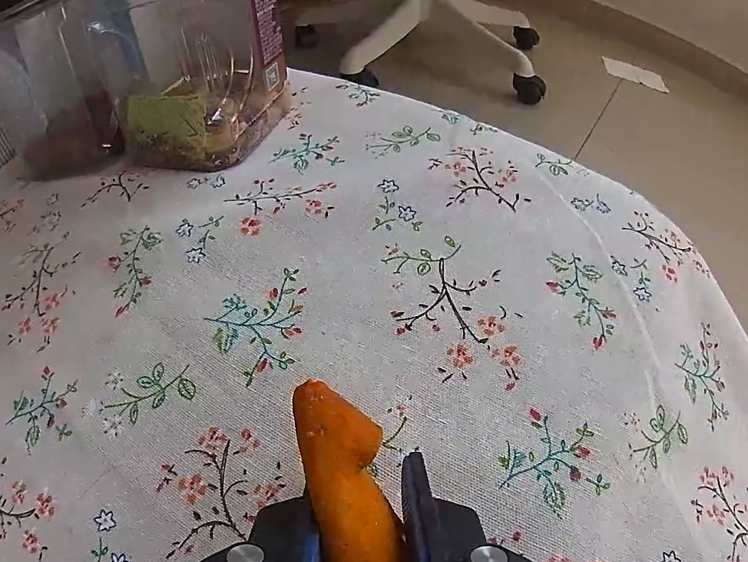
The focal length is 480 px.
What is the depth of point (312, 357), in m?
0.185
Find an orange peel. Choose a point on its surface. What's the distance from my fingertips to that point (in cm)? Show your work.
Where the fingertips would meet: pixel (374, 483), depth ≈ 12.9 cm
Orange peel: pixel (363, 545), depth ≈ 9.0 cm
Forward = object depth − fingertip depth = 9.0 − 12.9 = -3.9 cm
Right of the fingertips ≈ -0.2 cm
Down from the fingertips ≈ 0.2 cm
Distance = √(forward² + right² + down²) = √((-3.9)² + (-0.2)² + 0.2²) = 3.9 cm
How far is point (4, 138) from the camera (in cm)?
27.3
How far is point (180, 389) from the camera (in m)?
0.179
